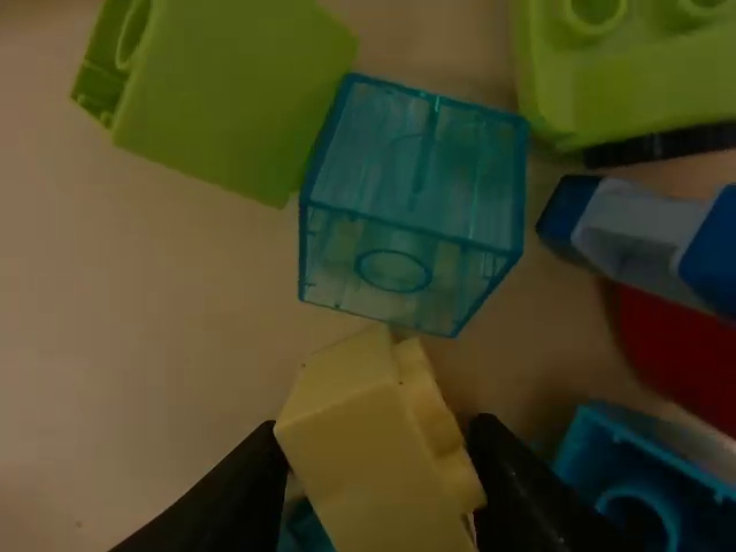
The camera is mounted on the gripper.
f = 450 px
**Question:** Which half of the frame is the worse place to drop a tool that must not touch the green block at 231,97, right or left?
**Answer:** left

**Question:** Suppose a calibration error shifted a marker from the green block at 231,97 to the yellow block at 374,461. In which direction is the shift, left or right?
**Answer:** right

